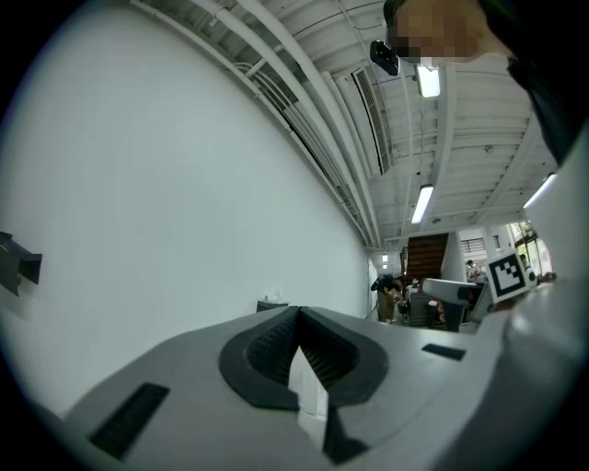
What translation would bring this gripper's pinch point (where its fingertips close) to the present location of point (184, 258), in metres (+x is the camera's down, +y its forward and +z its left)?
(0.045, 0.359, 0.453)

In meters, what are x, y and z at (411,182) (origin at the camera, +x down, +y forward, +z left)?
(-0.895, 1.883, -1.999)

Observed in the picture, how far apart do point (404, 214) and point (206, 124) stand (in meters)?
3.27

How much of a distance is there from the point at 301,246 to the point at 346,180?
1116 millimetres

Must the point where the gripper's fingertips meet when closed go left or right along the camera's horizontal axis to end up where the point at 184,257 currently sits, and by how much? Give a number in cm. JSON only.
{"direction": "left", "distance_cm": 45.3}

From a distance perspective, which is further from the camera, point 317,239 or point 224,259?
point 317,239

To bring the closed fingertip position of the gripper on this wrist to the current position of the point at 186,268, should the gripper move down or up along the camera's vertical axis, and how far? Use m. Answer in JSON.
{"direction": "down", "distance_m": 0.082}

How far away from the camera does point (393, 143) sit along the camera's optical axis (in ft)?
4.47

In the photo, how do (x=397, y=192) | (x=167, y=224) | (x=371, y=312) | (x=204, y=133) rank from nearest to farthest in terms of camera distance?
(x=167, y=224) < (x=204, y=133) < (x=397, y=192) < (x=371, y=312)

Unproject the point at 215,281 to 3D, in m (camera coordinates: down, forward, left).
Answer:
(0.211, 0.563, 0.359)

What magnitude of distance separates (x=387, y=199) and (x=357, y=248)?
1.32 m

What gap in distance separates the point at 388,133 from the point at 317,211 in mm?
1334

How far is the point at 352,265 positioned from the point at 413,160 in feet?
6.72

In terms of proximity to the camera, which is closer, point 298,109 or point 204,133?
point 204,133

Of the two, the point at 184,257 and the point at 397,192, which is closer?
the point at 184,257

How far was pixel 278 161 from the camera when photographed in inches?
41.79

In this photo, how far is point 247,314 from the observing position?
2.161ft

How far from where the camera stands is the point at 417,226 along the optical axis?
297.6 centimetres

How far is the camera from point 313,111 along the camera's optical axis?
37.20 inches

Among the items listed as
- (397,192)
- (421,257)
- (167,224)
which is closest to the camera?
(167,224)

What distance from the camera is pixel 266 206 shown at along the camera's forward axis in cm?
89.5

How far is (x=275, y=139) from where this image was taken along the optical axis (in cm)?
106.7

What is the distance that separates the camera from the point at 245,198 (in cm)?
76.2

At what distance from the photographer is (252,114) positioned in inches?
33.98

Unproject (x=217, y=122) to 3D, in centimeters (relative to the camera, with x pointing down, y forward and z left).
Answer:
(-66.7, 62.8, 46.0)

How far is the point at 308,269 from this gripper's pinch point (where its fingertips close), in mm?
1148

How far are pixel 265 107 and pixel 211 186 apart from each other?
102.4cm
